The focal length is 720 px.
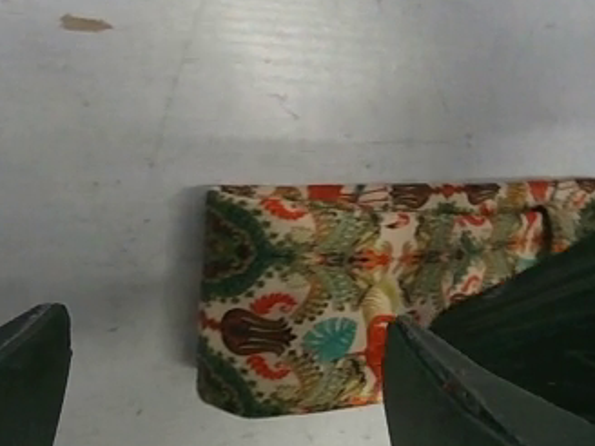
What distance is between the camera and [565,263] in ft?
0.553

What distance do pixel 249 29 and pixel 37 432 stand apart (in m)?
0.120

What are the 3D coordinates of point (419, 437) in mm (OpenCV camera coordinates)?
(20, 35, 116)

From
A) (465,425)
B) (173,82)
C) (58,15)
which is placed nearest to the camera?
(465,425)

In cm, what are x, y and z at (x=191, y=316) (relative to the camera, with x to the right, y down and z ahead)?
(-3.0, 2.6, 19.9)

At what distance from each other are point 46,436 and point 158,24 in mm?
103

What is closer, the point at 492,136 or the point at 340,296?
the point at 340,296

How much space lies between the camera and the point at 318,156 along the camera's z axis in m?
0.218

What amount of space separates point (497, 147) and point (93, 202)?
16.0cm

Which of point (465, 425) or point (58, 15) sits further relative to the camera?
point (58, 15)

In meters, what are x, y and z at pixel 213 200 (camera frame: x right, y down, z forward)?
(-0.022, -0.006, 0.188)

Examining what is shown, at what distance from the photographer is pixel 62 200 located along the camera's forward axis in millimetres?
170

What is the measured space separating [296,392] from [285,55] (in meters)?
0.094

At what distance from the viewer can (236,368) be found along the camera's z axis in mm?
176

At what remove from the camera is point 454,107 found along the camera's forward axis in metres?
0.253

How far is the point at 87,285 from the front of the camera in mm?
178

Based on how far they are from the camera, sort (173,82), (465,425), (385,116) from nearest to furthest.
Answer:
(465,425) < (173,82) < (385,116)

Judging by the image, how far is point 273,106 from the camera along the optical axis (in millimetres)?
205

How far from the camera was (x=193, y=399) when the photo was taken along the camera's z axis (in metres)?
0.205

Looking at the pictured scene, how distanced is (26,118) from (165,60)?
39 millimetres

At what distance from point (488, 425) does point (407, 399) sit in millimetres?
38

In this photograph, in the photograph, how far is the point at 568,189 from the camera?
28.7cm

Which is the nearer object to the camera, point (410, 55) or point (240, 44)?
point (240, 44)
